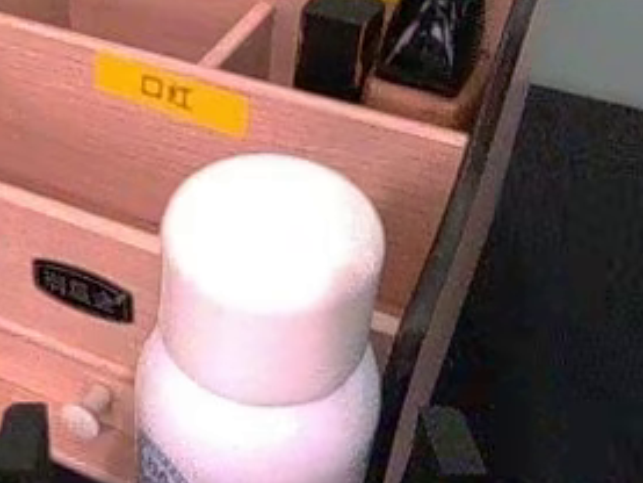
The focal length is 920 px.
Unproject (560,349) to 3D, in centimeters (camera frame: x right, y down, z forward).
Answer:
(8.1, 3.6, 33.6)

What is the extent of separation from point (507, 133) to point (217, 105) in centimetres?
10.5

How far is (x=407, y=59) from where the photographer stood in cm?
25.0

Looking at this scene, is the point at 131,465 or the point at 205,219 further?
the point at 131,465

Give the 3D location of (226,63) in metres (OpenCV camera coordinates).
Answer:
(-0.029, -0.054, 0.273)

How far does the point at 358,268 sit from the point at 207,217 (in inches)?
0.96

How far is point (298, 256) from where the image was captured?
13.9 cm

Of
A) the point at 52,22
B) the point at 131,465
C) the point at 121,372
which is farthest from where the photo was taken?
the point at 52,22

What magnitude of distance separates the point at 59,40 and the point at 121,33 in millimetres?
70

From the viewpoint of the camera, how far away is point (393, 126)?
0.240 metres

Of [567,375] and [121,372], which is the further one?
[567,375]

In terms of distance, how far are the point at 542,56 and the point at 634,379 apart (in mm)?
201

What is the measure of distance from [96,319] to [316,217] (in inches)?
4.41

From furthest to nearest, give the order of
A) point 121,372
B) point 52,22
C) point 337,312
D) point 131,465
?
point 52,22 > point 131,465 > point 121,372 > point 337,312

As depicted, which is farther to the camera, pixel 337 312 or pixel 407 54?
pixel 407 54

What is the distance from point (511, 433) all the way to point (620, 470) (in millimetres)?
33

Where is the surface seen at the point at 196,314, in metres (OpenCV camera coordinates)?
(-0.019, 0.011, 0.140)

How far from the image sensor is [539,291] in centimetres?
35.8

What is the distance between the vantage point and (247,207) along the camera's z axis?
0.145 metres

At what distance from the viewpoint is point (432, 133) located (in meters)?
0.239

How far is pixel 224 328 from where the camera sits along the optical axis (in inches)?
5.43

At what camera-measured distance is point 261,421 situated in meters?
0.148

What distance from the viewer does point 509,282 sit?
35.9 centimetres
